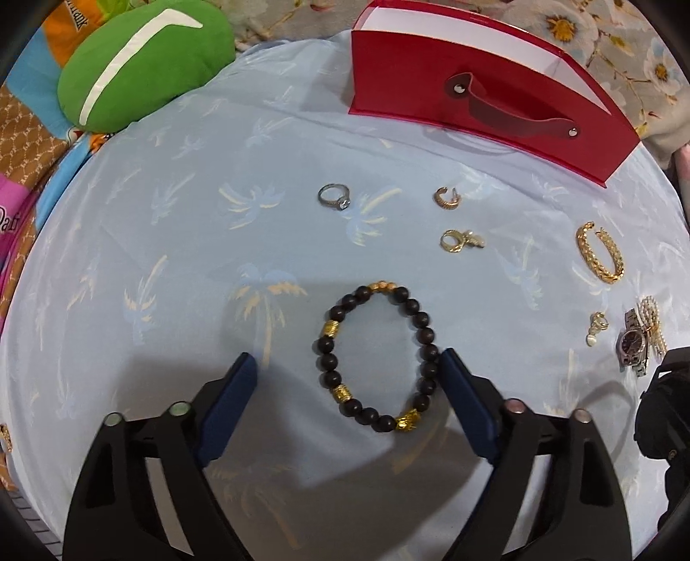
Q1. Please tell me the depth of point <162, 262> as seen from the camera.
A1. 5.8 in

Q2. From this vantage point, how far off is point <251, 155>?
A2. 7.6 in

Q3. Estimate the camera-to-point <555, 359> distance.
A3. 4.4 in

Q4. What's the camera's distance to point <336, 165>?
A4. 7.1 in

